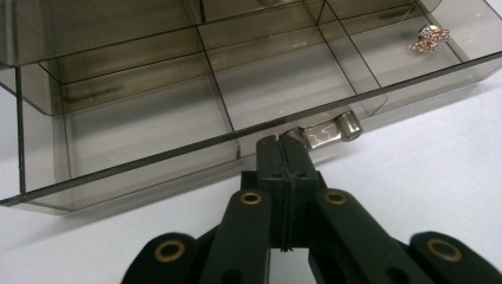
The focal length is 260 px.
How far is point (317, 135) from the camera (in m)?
0.099
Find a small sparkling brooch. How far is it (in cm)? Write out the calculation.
Location: (430, 38)
Edges: (420, 30), (436, 46)
Size in pixels = √((436 - 420)² + (46 - 30)²) = 23 px
Physical size ≈ 1.4 cm
Distance from the camera = focal length × physical size / size in pixels = 260 × 1.4 / 23 = 15.8 cm
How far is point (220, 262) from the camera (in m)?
0.049
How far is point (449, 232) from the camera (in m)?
0.117
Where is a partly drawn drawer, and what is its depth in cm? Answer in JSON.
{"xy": [237, 89], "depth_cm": 13.8}
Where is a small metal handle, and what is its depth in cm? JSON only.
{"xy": [328, 130], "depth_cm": 10.0}
